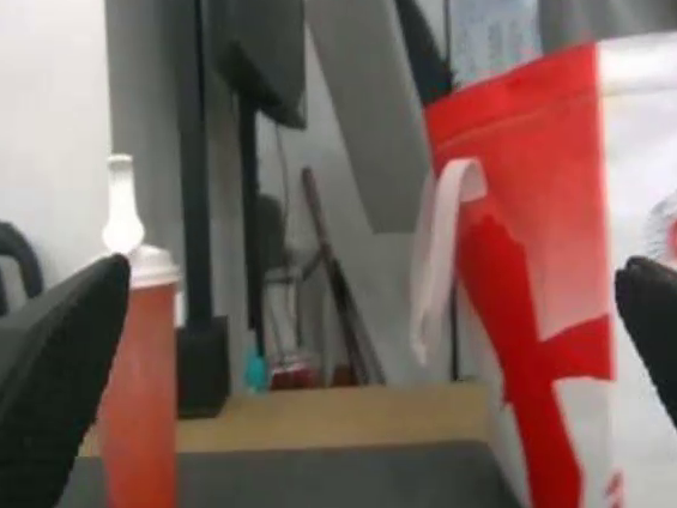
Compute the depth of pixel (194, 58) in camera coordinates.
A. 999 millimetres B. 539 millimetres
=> A
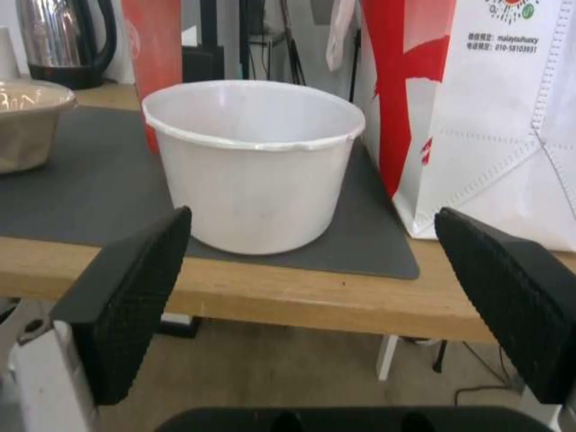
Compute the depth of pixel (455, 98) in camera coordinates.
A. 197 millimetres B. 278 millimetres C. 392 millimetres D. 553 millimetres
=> B
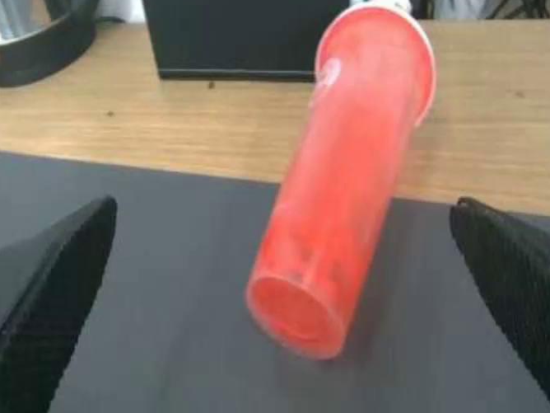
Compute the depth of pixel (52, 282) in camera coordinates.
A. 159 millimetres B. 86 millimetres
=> B
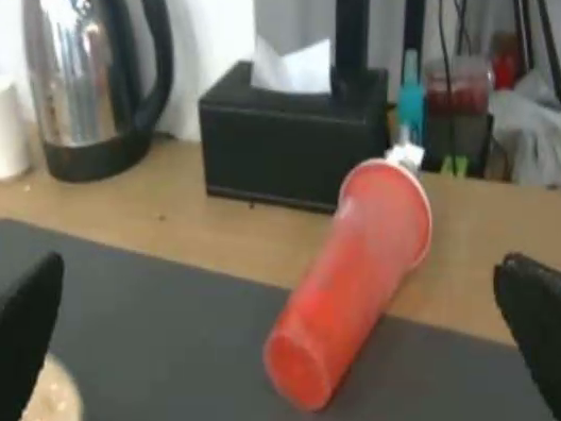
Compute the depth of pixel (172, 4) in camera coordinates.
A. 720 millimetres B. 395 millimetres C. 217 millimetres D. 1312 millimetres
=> A
